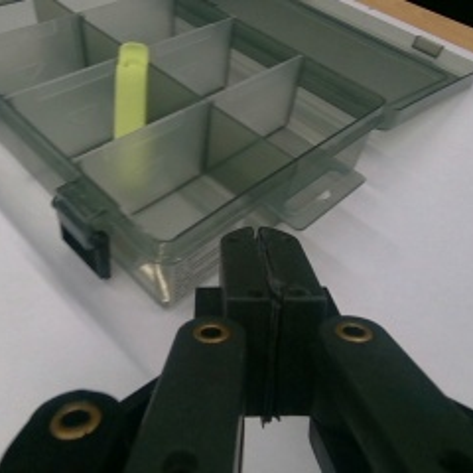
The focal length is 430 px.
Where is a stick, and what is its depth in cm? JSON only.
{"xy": [131, 87], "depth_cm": 18.3}
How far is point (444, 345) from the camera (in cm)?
16.0
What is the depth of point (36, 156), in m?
0.169
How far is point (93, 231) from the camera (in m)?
0.144
